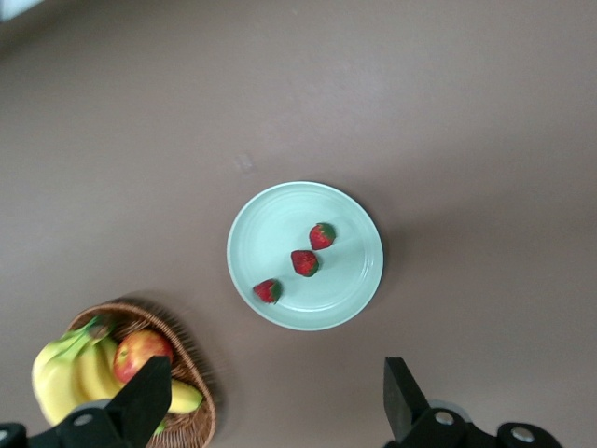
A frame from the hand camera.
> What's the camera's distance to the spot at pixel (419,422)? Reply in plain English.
From the lens, the spot at pixel (419,422) is about 10.5 cm away.
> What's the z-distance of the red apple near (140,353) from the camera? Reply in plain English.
The depth of the red apple near (140,353) is 48.1 cm.
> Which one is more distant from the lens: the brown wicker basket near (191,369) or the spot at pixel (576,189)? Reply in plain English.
Between the brown wicker basket near (191,369) and the spot at pixel (576,189), the more distant from the lens is the brown wicker basket near (191,369).
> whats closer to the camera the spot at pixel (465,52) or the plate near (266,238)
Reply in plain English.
Of the spot at pixel (465,52) and the plate near (266,238), nearest the camera position is the spot at pixel (465,52).
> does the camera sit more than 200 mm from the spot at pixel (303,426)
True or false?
true
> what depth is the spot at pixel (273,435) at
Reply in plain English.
The z-distance from the camera to the spot at pixel (273,435) is 56.0 cm.
